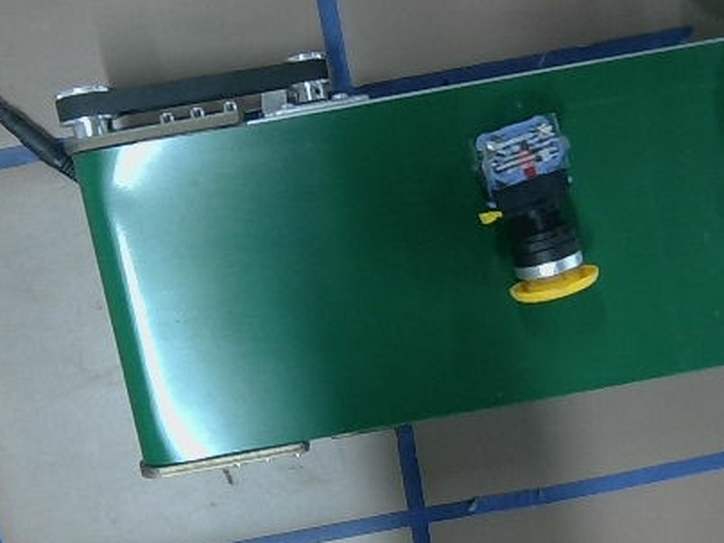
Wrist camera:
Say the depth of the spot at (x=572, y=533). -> 48.5 centimetres
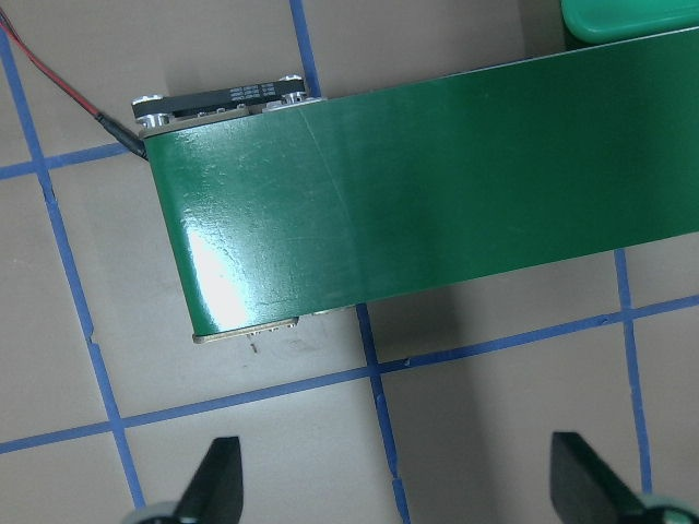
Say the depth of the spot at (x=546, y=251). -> 38.1 centimetres
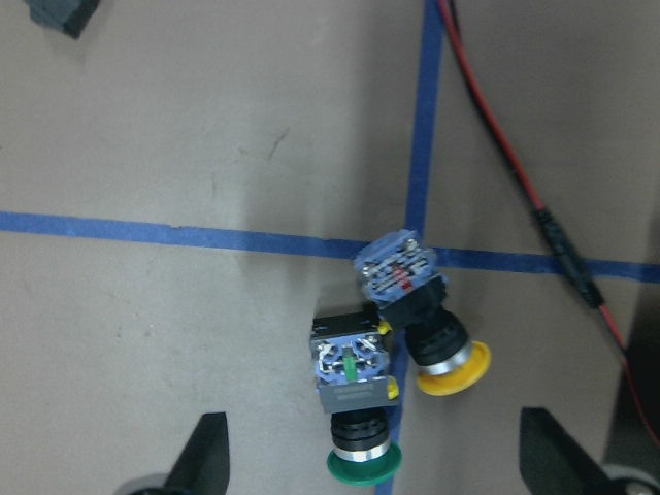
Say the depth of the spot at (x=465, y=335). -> 22.7 centimetres
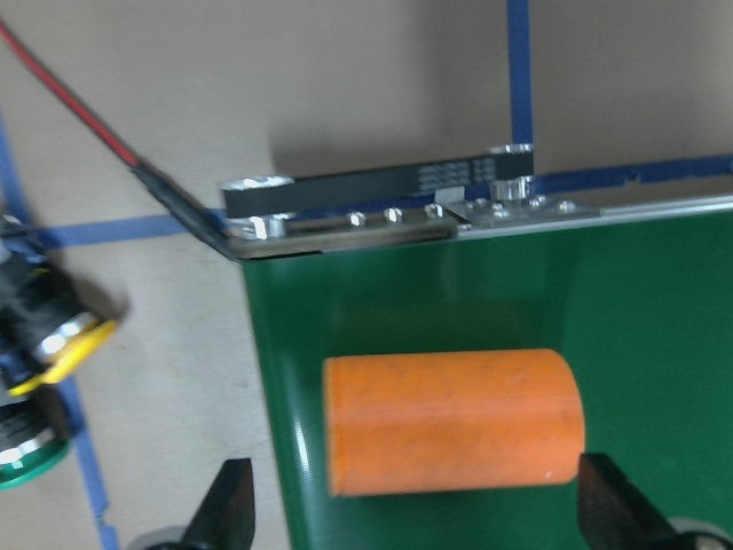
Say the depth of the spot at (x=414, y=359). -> 20.6 centimetres
